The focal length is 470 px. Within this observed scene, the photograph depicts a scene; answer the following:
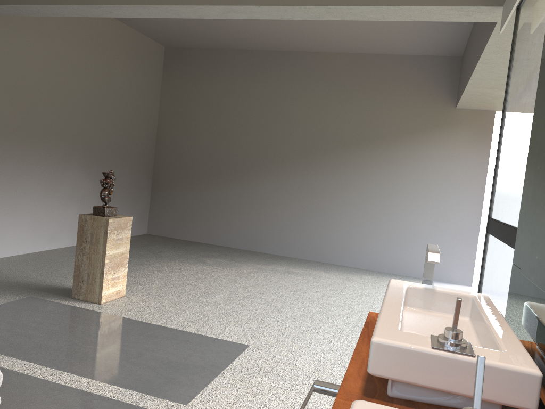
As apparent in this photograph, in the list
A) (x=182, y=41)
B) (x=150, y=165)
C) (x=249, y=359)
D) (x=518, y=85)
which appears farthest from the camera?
(x=150, y=165)

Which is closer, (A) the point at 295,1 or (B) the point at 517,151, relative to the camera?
(A) the point at 295,1

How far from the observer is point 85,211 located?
6.16 m

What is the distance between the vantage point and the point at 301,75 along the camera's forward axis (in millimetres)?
6856

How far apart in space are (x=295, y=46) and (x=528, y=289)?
5.77m

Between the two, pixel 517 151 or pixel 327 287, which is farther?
pixel 327 287

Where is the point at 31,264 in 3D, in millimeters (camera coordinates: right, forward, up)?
(-2474, 4837, -662)

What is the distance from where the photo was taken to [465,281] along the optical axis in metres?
6.27

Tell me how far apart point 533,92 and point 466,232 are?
195 cm

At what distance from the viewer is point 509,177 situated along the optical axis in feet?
12.0

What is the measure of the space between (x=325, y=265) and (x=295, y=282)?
1.35 metres

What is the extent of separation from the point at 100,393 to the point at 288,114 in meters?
5.17

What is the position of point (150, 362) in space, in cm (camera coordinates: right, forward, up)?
(-73, 282, -97)

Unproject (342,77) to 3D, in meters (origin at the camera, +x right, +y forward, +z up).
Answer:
(0.99, 6.68, 1.73)

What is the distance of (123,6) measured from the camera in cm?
353

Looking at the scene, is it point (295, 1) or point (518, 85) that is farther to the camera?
point (518, 85)

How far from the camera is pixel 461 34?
5.38 m

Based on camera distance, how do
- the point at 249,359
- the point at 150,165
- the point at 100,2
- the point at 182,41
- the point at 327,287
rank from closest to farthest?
the point at 249,359 < the point at 100,2 < the point at 327,287 < the point at 182,41 < the point at 150,165

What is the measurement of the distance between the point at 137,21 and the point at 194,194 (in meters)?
2.62

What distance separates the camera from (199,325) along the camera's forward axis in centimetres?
357

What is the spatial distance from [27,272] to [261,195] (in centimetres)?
344

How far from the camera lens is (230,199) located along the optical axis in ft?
23.7

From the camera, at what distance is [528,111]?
20.7ft
